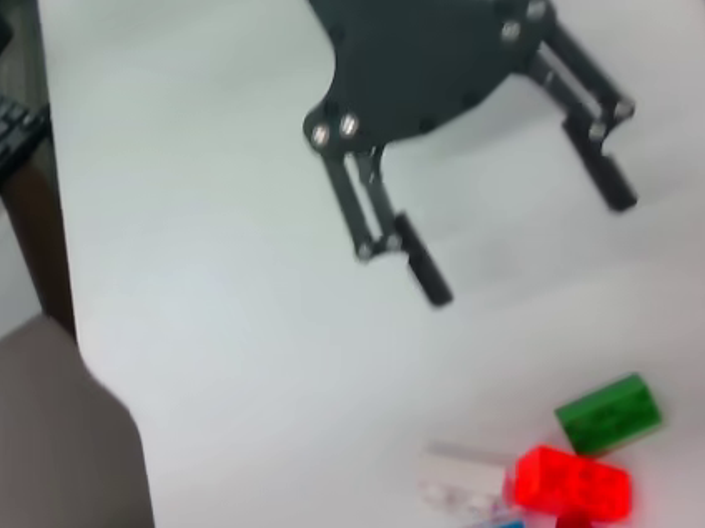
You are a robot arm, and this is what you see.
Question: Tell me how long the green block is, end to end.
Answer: Taking its longest dimension, the green block measures about 0.032 meters.

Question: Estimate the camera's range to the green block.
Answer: The green block has a depth from the camera of 0.347 meters.

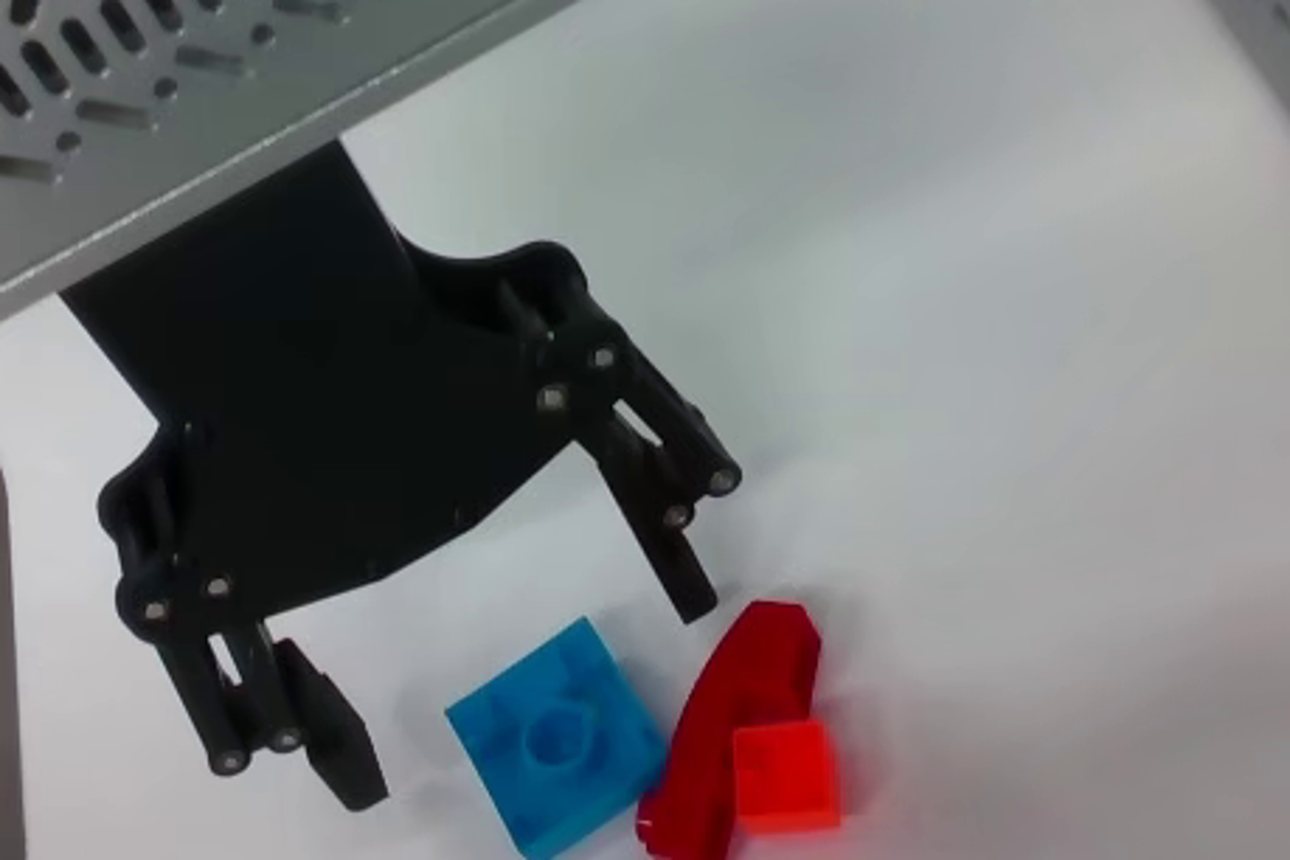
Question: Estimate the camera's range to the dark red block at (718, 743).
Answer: The dark red block at (718, 743) has a depth from the camera of 0.291 meters.

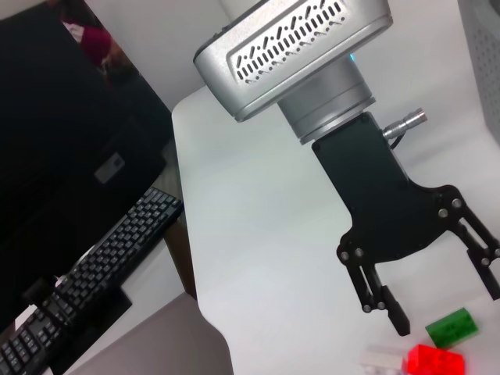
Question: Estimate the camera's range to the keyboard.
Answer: The keyboard has a depth from the camera of 0.873 meters.

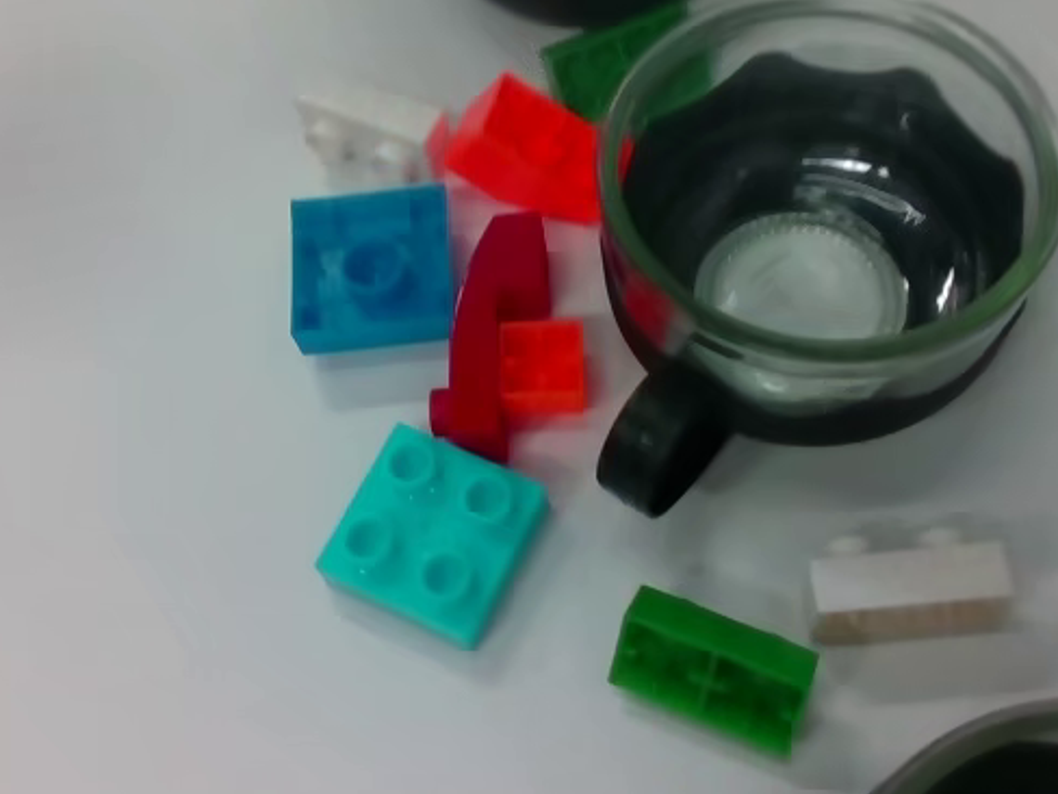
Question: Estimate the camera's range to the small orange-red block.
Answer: The small orange-red block has a depth from the camera of 0.245 meters.

